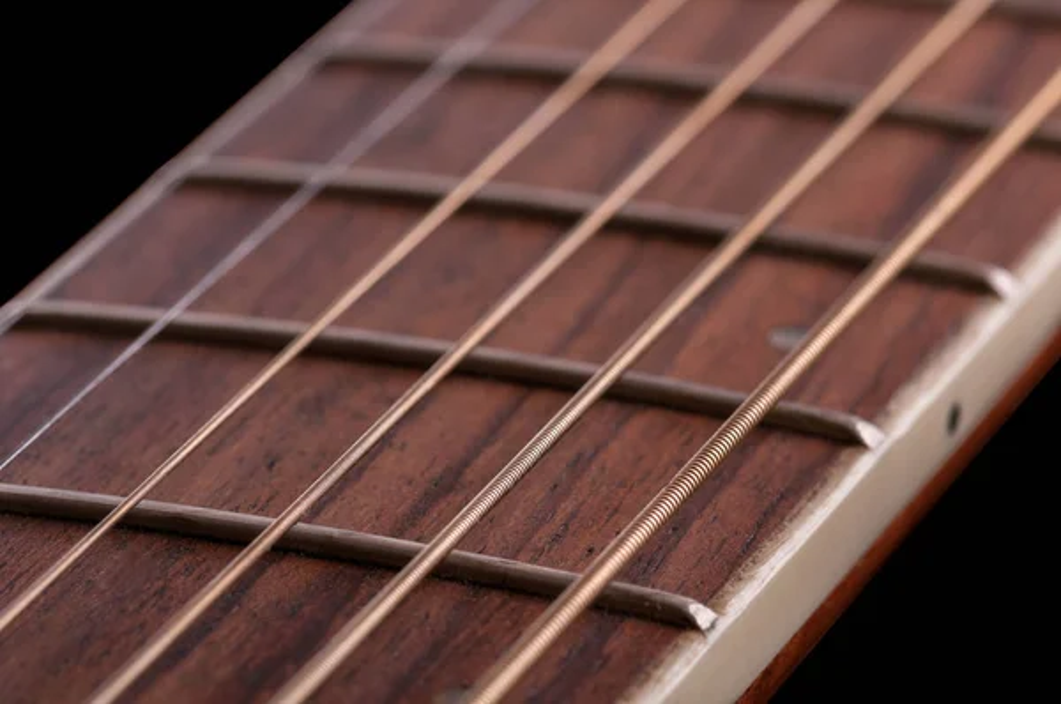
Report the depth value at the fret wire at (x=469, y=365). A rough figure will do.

0.13 m

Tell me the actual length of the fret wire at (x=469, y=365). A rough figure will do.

0.05 m

